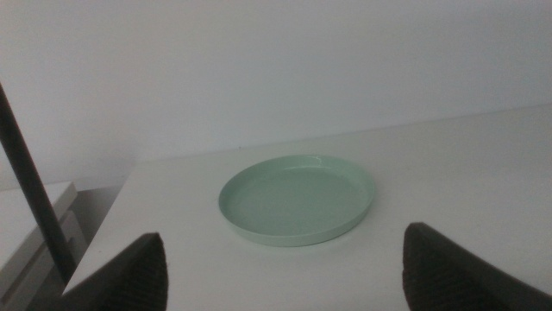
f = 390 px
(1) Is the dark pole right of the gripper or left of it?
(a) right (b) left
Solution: (b)
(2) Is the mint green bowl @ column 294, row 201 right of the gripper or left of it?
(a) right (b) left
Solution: (a)
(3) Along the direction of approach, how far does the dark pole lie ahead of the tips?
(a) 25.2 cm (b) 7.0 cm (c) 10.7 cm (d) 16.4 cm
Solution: (a)
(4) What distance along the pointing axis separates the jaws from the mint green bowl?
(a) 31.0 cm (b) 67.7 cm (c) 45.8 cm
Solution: (a)
